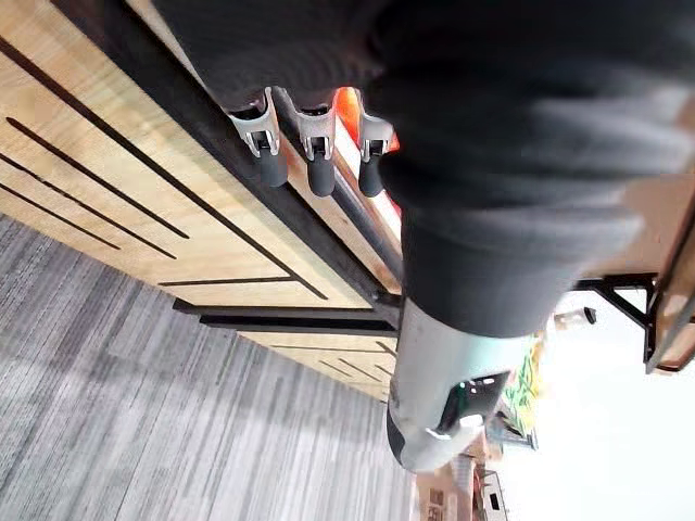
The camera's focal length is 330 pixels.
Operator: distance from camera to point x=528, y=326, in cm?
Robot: 7.9 centimetres.
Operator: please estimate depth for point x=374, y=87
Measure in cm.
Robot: 6.9 centimetres.
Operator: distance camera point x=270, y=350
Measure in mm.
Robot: 1059 millimetres.
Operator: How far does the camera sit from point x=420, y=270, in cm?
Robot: 8.1 centimetres.
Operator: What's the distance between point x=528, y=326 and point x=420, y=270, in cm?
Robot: 2.9 centimetres.
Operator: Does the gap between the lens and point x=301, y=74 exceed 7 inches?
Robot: No.
